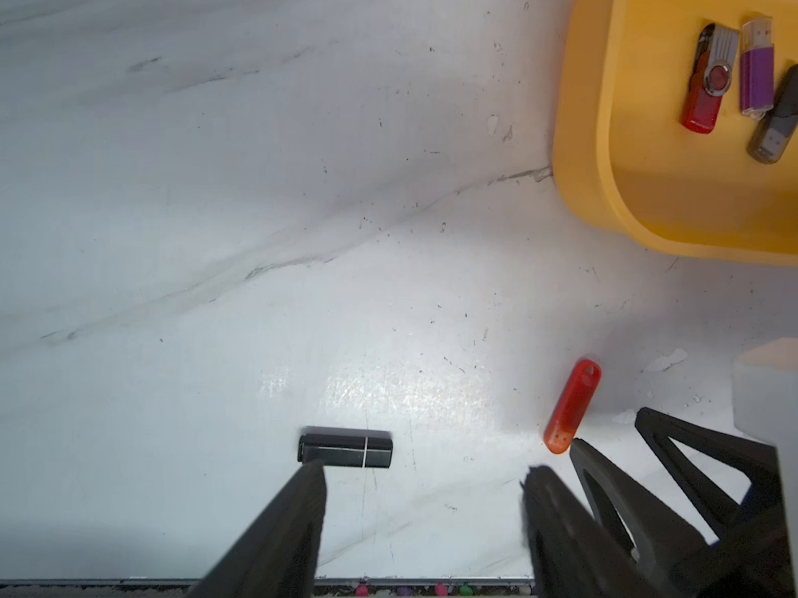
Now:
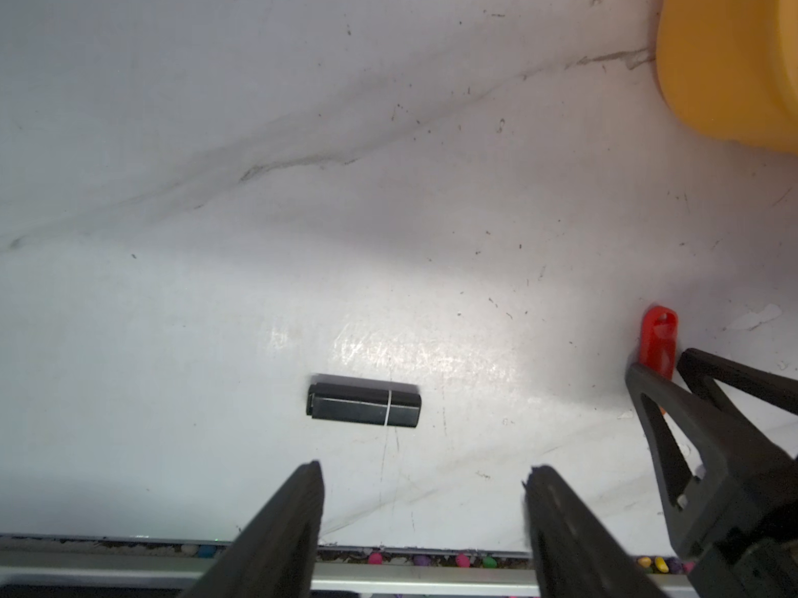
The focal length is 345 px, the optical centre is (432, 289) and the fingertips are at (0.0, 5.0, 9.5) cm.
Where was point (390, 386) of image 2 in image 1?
[366, 433]
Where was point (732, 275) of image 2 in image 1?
[642, 326]
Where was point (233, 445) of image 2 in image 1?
[235, 490]
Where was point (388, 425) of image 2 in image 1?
[366, 467]
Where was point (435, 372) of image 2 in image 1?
[403, 420]
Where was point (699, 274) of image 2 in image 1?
[615, 327]
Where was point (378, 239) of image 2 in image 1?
[353, 316]
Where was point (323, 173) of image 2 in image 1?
[309, 270]
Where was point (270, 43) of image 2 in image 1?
[268, 182]
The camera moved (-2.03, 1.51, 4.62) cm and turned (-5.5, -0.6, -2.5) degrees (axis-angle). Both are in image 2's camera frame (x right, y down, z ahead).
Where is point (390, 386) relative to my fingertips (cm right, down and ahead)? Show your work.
Same point in image 1: (366, 433)
Lens distortion: small
Corrected for the turn = (366, 433) rotated by (5.5, 0.6, 2.5) degrees = (367, 392)
Parallax in x = 367 - 390 = -23 px
Pixels from centre = 367 - 432 = -65 px
Depth = (focal length · move right - pixels from centre · move ahead) / parallax = (345 · (-2.03) - (-65) · 4.62) / (-23) = (-700.35 - (-300.3)) / (-23) = -400.05 / (-23) = 17.4 cm
Right of the camera ≈ -2.1 cm
Down from the camera ≈ 4.6 cm
Offset = (right, down, depth) - fingertips = (-2.1, 4.6, 17.4) - (0.0, 5.0, 9.5) = (-2.1, -0.4, 7.9) cm
Would the fingertips close on that exact spot? no
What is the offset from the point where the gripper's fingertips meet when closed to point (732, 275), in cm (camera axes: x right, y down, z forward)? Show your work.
Same point in image 1: (642, 326)
Lens distortion: small
Corrected for the turn = (642, 326) rotated by (5.5, 0.6, 2.5) degrees = (644, 302)
Parallax in x = 644 - 732 = -88 px
Pixels from centre = 644 - 432 = 212 px
Depth = (focal length · move right - pixels from centre · move ahead) / parallax = (345 · (-2.03) - 212 · 4.62) / (-88) = (-700.35 - 979.44) / (-88) = -1679.79 / (-88) = 19.1 cm
Right of the camera = (x - centre x) · depth / focal length = (732 - 432) · 19.1 / 345 = 16.6 cm
Down from the camera = (y - centre y) · depth / focal length = (275 - 289) · 19.1 / 345 = -0.8 cm
Offset = (right, down, depth) - fingertips = (16.6, -0.8, 19.1) - (0.0, 5.0, 9.5) = (16.6, -5.8, 9.6) cm
Would the fingertips close on that exact spot? no
